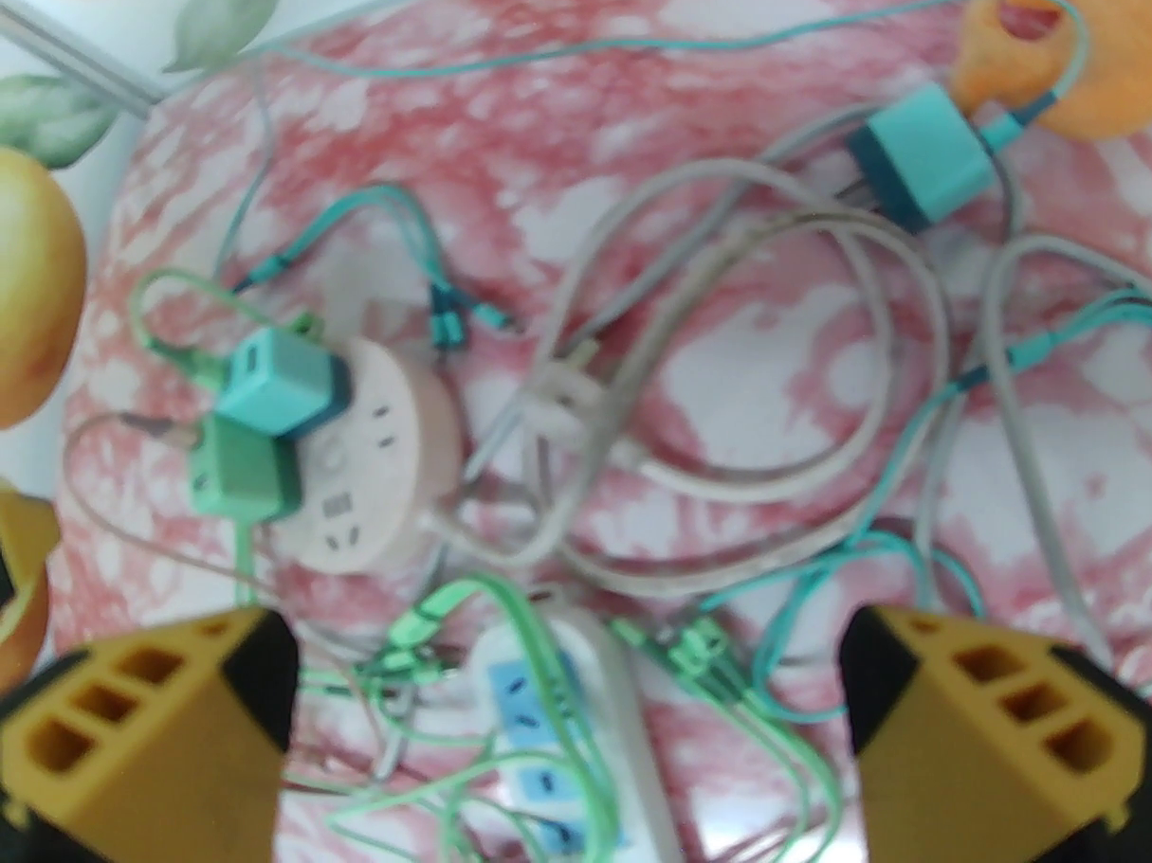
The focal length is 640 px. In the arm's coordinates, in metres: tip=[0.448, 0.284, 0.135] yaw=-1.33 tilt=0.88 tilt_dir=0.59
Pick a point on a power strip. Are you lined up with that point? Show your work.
Power strip: pixel (588, 669)
Where the gripper would land if it went straight down: (719, 605)
Gap right in the image ≈ -0.040 m
Gap up in the image ≈ -0.019 m
Image right, in the arm's axes = (cos(yaw), sin(yaw)) = (cos(-1.33), sin(-1.33)) = (0.238, -0.971)
Image up, in the arm's axes = (-sin(yaw), cos(yaw)) = (0.971, 0.238)
Move = gap right × image right + gap up × image up = -0.040 × (0.238, -0.971) + (-0.019) × (0.971, 0.238) = (-0.028, 0.034) m
Target = tip + move = (0.448, 0.284) + (-0.028, 0.034) = (0.420, 0.318) m
Length of the move = √((-0.028)² + 0.034²) = 0.044 m
Lined up (within 0.02 m)? 0.044 ≥ 0.02, so no
